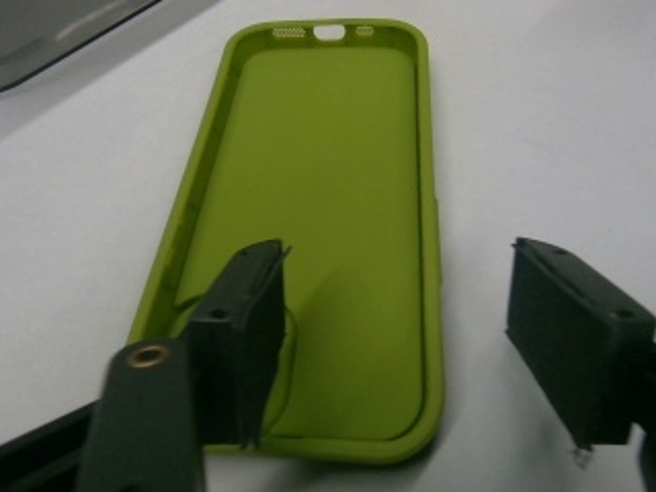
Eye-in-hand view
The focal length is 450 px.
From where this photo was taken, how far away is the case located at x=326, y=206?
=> 139mm
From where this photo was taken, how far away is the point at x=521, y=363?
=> 112mm
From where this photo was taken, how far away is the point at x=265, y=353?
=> 79mm
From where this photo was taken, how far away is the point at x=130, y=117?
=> 174mm
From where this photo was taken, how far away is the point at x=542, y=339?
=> 82mm
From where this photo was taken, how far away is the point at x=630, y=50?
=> 167mm
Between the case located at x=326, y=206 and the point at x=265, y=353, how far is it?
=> 68mm
